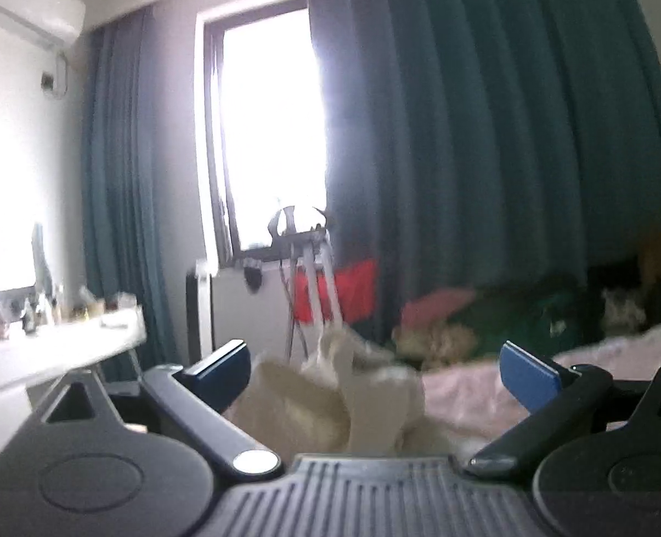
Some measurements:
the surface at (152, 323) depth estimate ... 194.5 cm.
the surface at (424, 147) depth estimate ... 165.6 cm.
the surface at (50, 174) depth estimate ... 172.3 cm.
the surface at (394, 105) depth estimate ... 166.3 cm.
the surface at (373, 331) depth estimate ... 166.4 cm.
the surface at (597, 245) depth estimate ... 151.2 cm.
